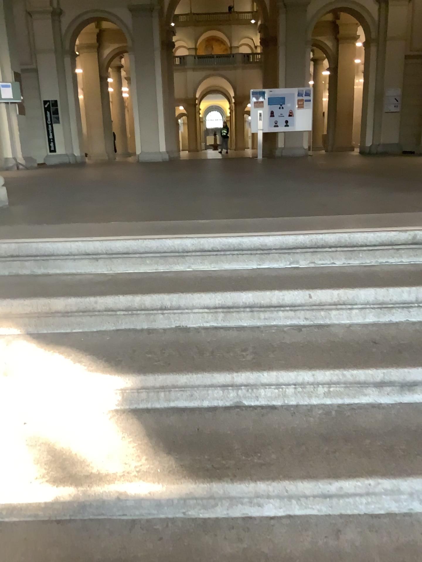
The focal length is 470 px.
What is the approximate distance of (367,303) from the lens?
5.59 ft

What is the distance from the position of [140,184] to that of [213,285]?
8.17 ft

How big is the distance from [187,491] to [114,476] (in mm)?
193

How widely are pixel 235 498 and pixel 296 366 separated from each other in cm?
43

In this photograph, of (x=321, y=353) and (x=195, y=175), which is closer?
(x=321, y=353)

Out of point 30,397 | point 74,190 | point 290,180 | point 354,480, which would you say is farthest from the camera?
point 290,180

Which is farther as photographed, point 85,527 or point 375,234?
point 375,234

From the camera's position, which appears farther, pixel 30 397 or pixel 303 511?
pixel 30 397

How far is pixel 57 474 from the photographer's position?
122cm

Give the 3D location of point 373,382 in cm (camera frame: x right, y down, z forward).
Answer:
(50, 33, 143)

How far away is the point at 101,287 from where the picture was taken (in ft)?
5.75

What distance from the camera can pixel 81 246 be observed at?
1938 millimetres

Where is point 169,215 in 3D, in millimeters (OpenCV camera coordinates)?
(-218, -319, 2504)

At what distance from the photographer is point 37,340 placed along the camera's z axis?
5.35 ft

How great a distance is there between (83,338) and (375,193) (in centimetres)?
226

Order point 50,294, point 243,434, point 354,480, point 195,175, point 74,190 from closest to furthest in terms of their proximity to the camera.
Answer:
point 354,480 → point 243,434 → point 50,294 → point 74,190 → point 195,175

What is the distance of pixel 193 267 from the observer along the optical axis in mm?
1923

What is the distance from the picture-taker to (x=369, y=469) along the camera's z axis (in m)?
1.20

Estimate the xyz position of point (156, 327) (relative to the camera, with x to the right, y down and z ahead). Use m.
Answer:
(-0.20, 0.19, 1.72)

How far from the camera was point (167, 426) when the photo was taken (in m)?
1.39

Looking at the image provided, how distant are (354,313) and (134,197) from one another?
2.01 metres

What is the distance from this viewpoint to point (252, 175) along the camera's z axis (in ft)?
14.6

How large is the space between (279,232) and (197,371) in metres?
0.78
